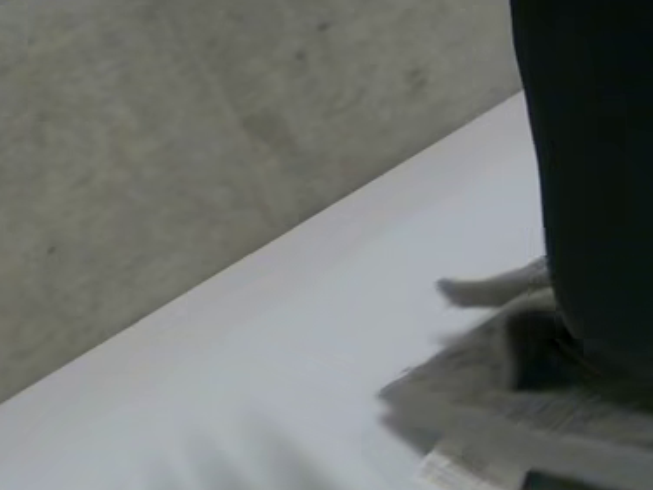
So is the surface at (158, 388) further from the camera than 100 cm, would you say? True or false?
False
